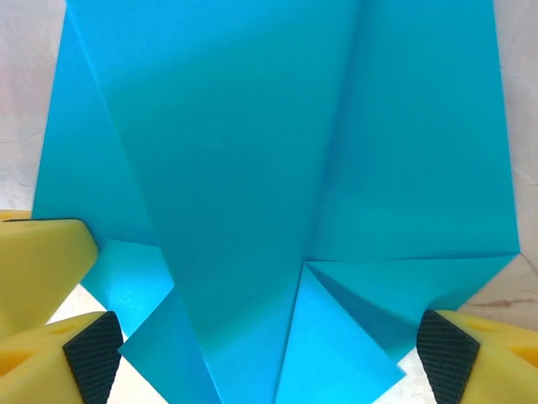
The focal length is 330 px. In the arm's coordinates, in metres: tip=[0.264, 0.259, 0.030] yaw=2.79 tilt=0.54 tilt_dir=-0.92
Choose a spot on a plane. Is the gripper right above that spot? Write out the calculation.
Plane: at (253, 168)
Going straight down, the gripper lands at: (281, 315)
Error right in the picture ~ -0.006 m
Error up in the picture ~ 0.045 m
Picture right, in the arm's axes = (cos(yaw), sin(yaw)) = (cos(2.79), sin(2.79)) = (-0.939, 0.344)
Picture up, in the arm's axes = (-sin(yaw), cos(yaw)) = (-0.344, -0.939)
Move = error right * picture right + error up * picture up = -0.006 * (-0.939, 0.344) + 0.045 * (-0.344, -0.939) = (-0.010, -0.044) m
Target = tip + move = (0.264, 0.259) + (-0.010, -0.044) = (0.254, 0.215) m
Length of the move = sqrt((-0.010)**2 + (-0.044)**2) = 0.045 m
Lined up (within 0.02 m)? 0.045 >= 0.02, so no
